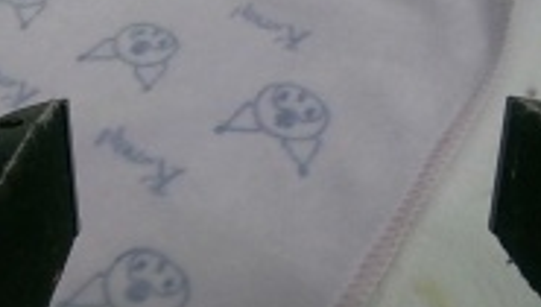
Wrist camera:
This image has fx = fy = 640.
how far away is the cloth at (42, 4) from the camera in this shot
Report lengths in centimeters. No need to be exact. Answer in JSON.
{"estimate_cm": 21}
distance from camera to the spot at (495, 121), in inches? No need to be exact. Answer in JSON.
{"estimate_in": 7}
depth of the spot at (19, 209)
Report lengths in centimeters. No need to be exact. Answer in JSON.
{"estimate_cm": 8}
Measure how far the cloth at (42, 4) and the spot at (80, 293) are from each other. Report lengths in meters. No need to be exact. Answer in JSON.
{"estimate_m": 0.11}
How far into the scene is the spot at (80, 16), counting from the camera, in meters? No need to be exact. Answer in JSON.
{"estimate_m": 0.20}
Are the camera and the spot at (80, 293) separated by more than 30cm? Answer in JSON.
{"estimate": false}
